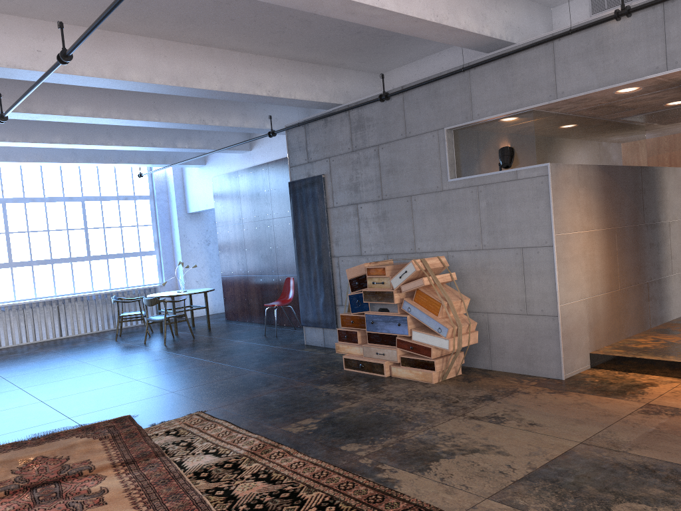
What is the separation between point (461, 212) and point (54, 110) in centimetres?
530

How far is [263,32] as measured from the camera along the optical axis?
662cm

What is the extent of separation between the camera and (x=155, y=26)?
243 inches

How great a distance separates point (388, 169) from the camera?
7.38 metres

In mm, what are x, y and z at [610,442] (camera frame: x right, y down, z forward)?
(1725, 1221, 4140)

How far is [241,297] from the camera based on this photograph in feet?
41.0

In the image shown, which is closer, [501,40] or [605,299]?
[501,40]

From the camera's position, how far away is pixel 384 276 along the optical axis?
6.50 metres

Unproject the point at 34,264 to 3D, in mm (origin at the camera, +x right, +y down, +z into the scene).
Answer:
(-6950, -82, 12377)

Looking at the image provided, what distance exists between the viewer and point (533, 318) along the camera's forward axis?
6.03 m

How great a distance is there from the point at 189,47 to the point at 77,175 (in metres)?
7.55

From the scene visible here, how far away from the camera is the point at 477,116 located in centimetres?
629

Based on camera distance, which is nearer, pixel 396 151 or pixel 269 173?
pixel 396 151

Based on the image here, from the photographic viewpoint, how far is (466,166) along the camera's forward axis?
660cm

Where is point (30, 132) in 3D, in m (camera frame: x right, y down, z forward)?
(-5.18, -2.10, 9.09)

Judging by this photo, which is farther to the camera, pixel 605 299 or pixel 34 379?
pixel 34 379

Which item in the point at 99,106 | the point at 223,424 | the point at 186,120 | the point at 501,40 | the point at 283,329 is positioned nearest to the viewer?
the point at 223,424

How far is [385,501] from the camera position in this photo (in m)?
3.49

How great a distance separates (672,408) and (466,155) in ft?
10.8

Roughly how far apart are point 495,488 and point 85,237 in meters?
11.9

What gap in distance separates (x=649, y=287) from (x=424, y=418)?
3.83 m

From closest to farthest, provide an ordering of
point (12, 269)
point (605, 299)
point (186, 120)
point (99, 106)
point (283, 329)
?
point (605, 299)
point (99, 106)
point (186, 120)
point (283, 329)
point (12, 269)

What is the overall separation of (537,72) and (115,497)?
16.7 feet
